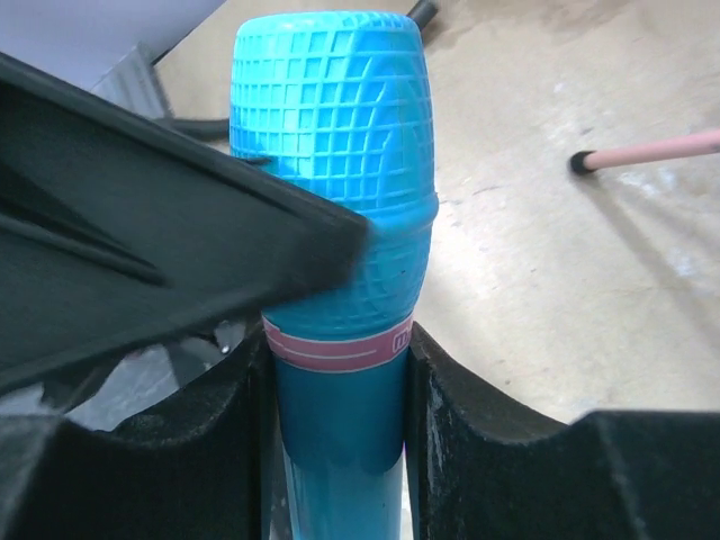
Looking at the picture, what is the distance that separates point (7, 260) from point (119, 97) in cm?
74.2

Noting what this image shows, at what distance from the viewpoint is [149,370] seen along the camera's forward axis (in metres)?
0.556

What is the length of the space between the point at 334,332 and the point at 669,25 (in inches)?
19.16

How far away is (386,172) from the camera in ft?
0.293

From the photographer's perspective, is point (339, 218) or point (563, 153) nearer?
point (339, 218)

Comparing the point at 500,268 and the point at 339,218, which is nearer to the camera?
the point at 339,218

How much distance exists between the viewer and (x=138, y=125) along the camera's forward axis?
7.6 centimetres

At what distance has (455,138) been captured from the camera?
0.487m

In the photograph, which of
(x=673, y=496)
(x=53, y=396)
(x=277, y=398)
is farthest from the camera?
(x=53, y=396)

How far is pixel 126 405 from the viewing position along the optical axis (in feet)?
1.819

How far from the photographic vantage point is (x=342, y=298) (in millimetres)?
98

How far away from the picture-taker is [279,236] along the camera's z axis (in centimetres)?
8.1

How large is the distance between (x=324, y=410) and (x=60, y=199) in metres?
0.068

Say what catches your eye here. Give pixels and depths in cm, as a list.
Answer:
- tripod leg [694,143]: 29.4 cm

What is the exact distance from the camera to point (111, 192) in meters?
0.081

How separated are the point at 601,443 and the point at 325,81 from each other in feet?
0.227

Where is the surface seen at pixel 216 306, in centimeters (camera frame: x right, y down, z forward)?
(-2.4, 0.6, 8.2)

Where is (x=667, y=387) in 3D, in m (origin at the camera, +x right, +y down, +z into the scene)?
(0.229, 0.088, 0.365)
